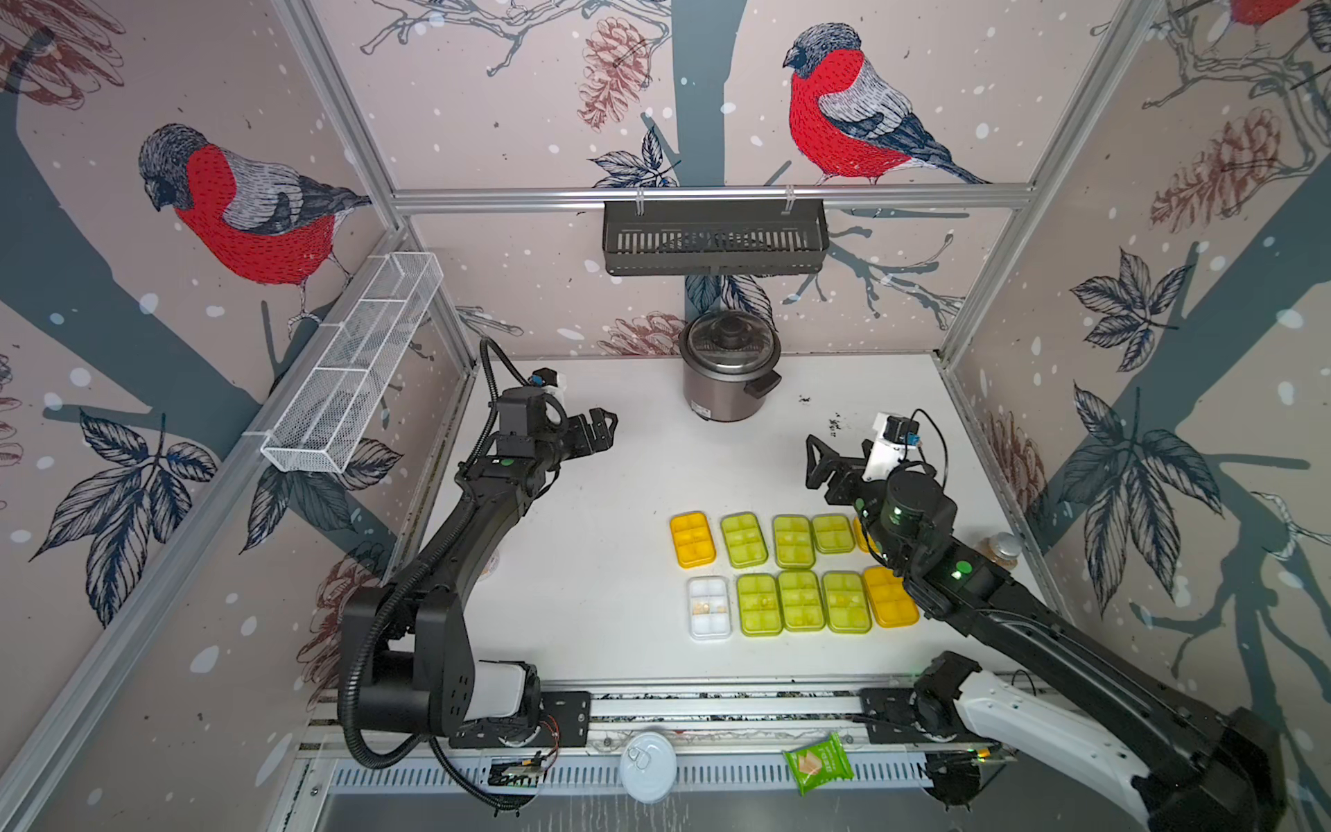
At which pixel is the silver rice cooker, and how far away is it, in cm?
(730, 357), 97.7 cm
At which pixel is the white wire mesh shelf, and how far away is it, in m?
(320, 426), 0.715 m
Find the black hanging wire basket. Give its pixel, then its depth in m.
(640, 237), 0.958 m
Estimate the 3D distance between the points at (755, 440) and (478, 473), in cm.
62.9
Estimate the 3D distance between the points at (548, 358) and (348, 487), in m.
0.539
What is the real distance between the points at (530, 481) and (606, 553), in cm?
34.6
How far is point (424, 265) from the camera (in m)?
0.895
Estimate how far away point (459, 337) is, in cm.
121.8
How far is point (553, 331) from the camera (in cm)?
123.1
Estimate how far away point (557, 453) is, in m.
0.738
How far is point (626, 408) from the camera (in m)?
1.131
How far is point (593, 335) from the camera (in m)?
1.244
